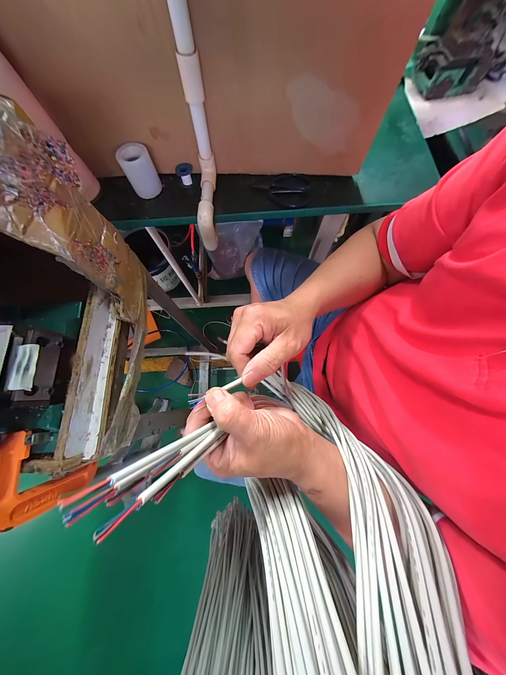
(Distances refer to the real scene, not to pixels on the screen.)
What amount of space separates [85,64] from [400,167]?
1.671 ft

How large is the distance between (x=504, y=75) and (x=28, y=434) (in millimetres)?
1204

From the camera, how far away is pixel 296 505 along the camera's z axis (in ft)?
0.70

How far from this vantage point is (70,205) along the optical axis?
0.23m

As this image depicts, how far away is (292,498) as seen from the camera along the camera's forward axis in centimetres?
21.7

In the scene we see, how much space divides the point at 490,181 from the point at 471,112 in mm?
670

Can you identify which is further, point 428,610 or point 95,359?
point 95,359

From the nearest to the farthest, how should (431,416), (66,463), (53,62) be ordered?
(431,416) → (66,463) → (53,62)

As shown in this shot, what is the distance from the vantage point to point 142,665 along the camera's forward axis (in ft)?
2.62

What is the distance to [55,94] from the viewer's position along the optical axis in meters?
0.29

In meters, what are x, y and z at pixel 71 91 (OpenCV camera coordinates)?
(-0.249, -0.337, 0.294)

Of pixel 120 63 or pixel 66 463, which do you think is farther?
pixel 120 63

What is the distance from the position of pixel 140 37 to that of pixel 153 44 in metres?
0.01

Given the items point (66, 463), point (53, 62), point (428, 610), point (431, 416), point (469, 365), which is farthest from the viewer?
point (53, 62)

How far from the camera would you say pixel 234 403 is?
0.18 meters

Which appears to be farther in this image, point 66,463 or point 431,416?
point 66,463

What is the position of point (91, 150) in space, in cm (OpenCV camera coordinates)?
(-27.1, -31.4, 36.0)

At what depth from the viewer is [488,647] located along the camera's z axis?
0.518 ft

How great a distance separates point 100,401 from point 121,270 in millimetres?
180

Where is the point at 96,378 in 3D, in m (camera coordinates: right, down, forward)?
(-0.203, 0.053, 0.278)

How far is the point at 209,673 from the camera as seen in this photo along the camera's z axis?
265 mm

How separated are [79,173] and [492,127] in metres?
0.96

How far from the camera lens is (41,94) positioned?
28.9 centimetres
